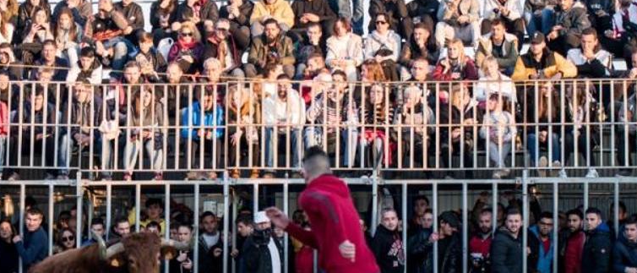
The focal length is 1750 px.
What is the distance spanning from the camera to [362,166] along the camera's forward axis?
22.0 meters

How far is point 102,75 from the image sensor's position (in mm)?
23577

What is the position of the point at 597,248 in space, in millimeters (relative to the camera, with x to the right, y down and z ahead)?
(3306, 1330, 20867)

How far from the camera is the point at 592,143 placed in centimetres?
2214

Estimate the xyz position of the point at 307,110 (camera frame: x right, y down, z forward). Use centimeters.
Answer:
(-13, -33, 2227)

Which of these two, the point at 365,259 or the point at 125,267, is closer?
the point at 365,259

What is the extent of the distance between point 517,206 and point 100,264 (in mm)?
5561

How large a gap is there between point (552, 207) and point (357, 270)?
9.51m

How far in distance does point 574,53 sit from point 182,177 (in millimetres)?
5442

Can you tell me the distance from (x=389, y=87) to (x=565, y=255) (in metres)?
3.03

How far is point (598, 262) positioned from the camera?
20854 mm

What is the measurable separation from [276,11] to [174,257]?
588 cm

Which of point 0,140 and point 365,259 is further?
point 0,140

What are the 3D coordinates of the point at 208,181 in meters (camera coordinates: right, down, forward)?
(-1.38, 0.56, 21.98)

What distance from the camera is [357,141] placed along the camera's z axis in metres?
22.2

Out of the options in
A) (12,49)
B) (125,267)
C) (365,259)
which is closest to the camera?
(365,259)

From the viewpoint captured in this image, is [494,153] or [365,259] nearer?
[365,259]

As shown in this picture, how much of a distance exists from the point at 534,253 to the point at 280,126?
354cm

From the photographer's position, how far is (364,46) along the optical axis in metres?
23.9

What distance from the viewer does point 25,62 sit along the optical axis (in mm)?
23749

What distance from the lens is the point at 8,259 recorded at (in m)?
22.0

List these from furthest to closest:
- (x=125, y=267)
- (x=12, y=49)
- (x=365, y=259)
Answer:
(x=12, y=49) > (x=125, y=267) > (x=365, y=259)

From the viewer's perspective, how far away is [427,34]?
23.6 meters
